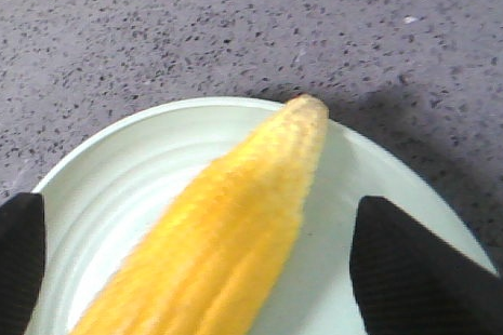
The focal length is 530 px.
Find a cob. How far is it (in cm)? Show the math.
Position in the image: (175, 311)
Opposite edges: (159, 221), (262, 302)
Size in the image = √((262 − 159)² + (302 − 221)²) = 131 px
Physical size ≈ 3.9 cm
Distance from the camera = focal length × physical size ÷ size in the image = 530 × 3.9 ÷ 131 = 15.8 cm
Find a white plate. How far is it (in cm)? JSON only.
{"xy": [108, 190], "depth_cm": 20.2}
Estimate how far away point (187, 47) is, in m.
0.224
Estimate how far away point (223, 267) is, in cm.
15.4
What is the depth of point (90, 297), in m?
0.202
